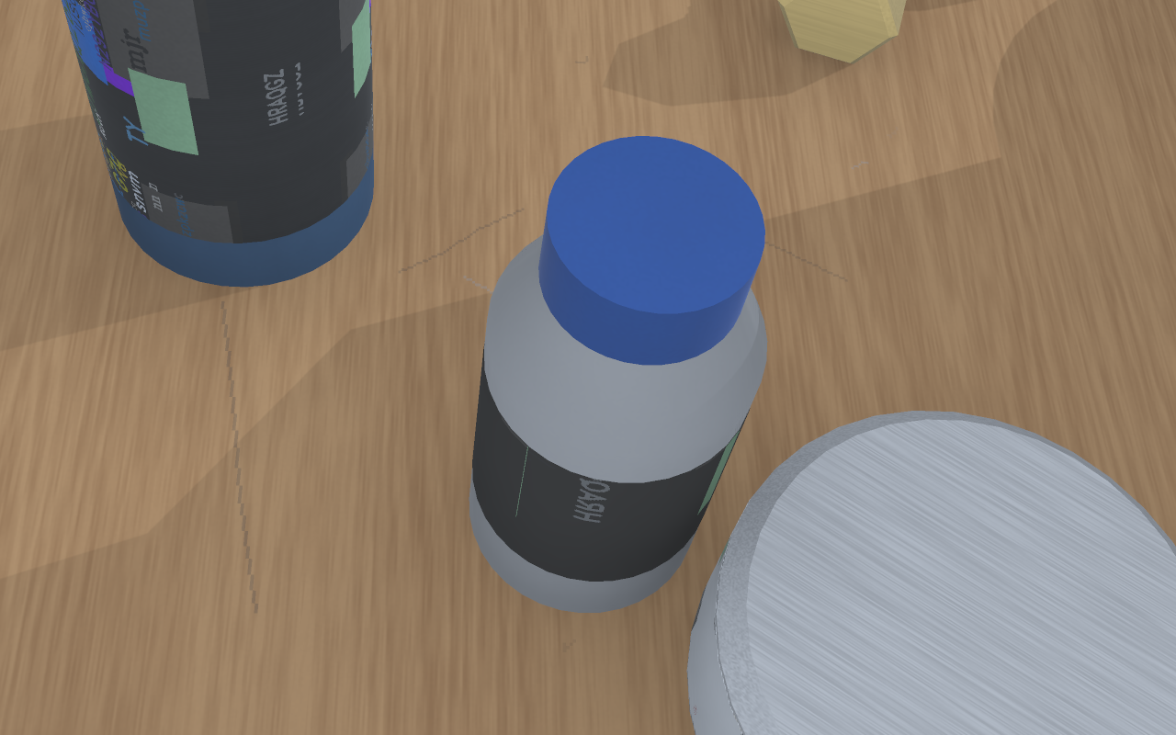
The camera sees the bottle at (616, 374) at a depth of 197 mm.
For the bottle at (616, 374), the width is 41 mm.
